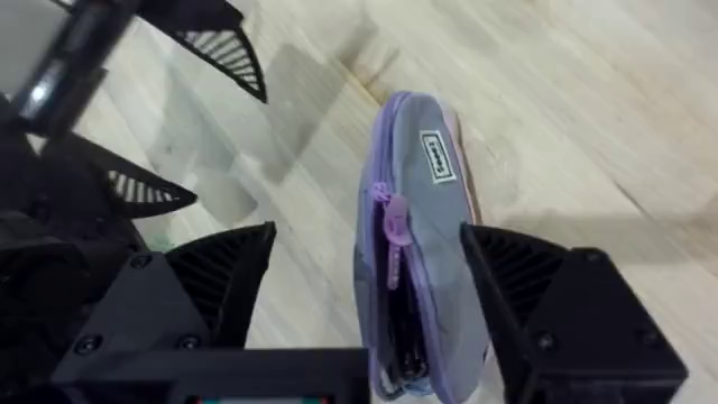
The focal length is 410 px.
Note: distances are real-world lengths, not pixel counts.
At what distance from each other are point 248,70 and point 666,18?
309mm

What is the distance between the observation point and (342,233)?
1.223ft

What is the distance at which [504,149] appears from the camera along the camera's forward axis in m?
0.330

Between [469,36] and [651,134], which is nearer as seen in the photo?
[651,134]

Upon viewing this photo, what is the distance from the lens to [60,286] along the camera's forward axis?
0.341m

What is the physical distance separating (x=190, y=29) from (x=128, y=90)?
0.848 ft

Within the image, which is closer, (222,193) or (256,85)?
(256,85)

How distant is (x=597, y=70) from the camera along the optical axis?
311 millimetres

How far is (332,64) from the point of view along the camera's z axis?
38.8cm

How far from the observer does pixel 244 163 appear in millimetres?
414

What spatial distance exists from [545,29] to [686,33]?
0.307 ft

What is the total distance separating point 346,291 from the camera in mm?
367

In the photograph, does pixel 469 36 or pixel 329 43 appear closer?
pixel 469 36

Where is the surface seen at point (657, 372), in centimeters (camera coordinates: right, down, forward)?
(7.0, 4.2, 9.8)

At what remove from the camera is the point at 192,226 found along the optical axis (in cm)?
43.1

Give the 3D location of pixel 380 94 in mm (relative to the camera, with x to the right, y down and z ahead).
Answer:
(15, -91, 369)
